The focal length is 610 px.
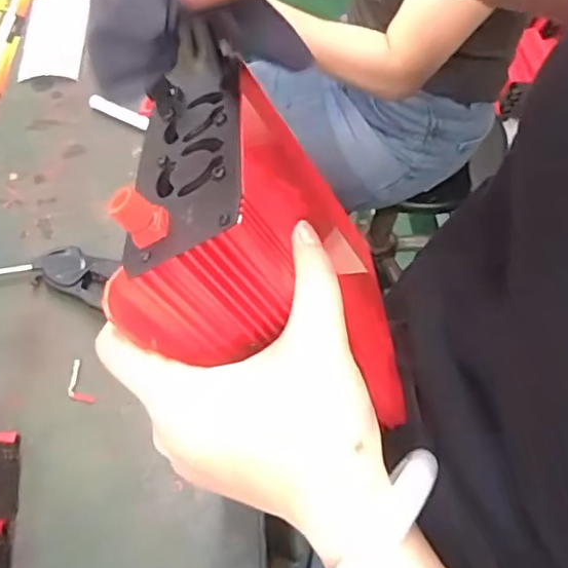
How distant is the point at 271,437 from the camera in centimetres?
24.6

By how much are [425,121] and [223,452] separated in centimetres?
71.4

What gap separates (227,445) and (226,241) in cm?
8.1

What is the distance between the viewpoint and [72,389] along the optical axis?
557 millimetres

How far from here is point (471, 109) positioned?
854 millimetres

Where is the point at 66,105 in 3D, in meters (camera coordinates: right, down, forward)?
(-0.267, -0.219, 0.720)

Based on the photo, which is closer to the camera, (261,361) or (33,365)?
(261,361)

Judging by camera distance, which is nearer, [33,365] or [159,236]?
[159,236]

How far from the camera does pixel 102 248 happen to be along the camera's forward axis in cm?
62.9

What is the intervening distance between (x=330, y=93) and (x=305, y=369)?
2.490 feet

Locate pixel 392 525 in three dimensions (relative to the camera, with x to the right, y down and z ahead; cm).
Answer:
(3.9, 8.8, 23.7)

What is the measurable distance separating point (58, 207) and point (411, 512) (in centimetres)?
53.1

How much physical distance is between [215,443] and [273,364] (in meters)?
0.039

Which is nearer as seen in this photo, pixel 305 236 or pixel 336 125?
pixel 305 236

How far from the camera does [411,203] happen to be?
1001mm

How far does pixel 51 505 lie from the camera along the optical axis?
0.506m

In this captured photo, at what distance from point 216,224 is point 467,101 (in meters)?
0.704

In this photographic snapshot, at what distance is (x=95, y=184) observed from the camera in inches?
26.30

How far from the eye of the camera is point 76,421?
54.5cm

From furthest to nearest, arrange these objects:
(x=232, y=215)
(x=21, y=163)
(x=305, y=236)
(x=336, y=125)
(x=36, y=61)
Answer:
(x=336, y=125), (x=36, y=61), (x=21, y=163), (x=305, y=236), (x=232, y=215)

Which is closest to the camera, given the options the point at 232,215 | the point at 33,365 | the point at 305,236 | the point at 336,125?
the point at 232,215

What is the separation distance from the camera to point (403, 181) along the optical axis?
3.053 ft

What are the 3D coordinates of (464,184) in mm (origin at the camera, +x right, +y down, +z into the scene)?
(286, -160, 999)
